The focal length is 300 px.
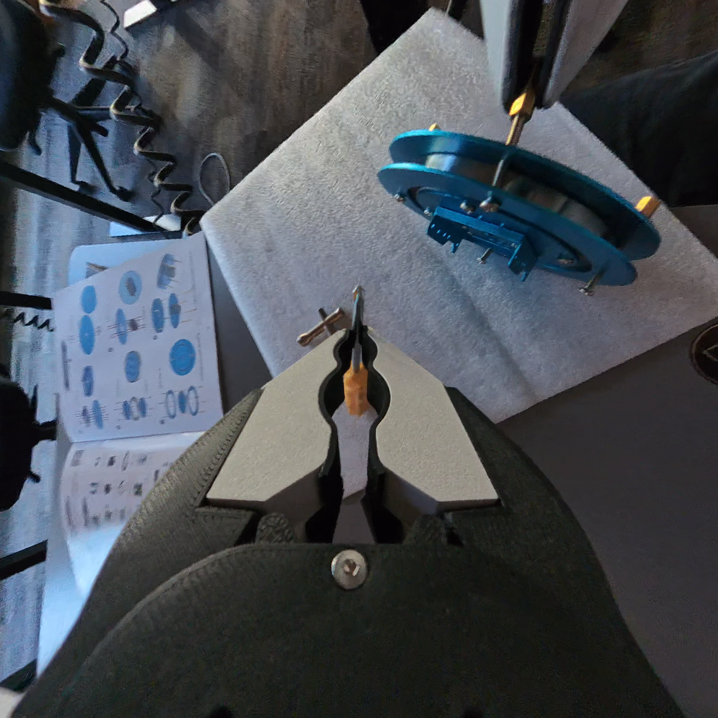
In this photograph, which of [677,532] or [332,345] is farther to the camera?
[677,532]

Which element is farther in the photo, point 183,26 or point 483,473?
point 183,26

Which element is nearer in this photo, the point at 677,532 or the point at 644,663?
the point at 644,663

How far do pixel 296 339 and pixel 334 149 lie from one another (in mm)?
165

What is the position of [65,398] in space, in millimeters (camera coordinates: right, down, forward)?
(-396, 53, 407)

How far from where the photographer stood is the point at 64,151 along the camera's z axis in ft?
6.027

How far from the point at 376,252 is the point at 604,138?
25.2 cm

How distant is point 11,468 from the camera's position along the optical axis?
44.29 inches

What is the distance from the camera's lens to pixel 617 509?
174mm

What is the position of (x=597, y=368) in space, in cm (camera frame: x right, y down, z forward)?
(14.0, 0.6, 17.7)

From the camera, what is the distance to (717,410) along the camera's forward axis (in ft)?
0.514

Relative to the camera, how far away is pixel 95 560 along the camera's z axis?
1.213 ft

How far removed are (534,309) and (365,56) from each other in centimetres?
127.5

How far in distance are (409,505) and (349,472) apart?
18.7cm

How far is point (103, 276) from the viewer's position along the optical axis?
1.243ft

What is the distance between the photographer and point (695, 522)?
16.0cm

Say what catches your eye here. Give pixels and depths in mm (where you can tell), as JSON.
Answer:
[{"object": "silver cross-shaped wrench", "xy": [320, 330]}, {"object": "orange handle", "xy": [355, 392], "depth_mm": 201}, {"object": "disc", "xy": [505, 217], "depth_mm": 110}, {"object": "white foam sheet", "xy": [310, 213], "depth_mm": 262}]

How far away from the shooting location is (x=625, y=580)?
17.2 centimetres
